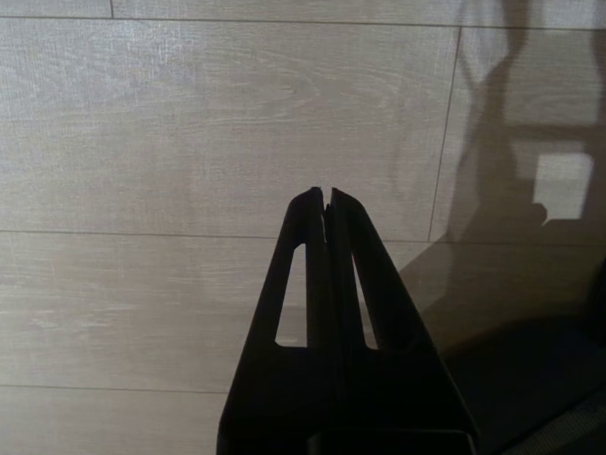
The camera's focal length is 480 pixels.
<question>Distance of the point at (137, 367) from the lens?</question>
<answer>52.5 centimeters, roughly.</answer>
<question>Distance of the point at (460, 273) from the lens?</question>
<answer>48.6 centimeters, roughly.</answer>
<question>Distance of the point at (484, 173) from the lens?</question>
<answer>44.5 centimeters, roughly.</answer>
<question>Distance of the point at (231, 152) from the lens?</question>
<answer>43.0 centimeters, roughly.</answer>
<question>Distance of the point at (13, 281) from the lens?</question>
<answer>47.9 centimeters, roughly.</answer>
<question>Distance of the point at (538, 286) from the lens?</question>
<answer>49.3 centimeters, roughly.</answer>
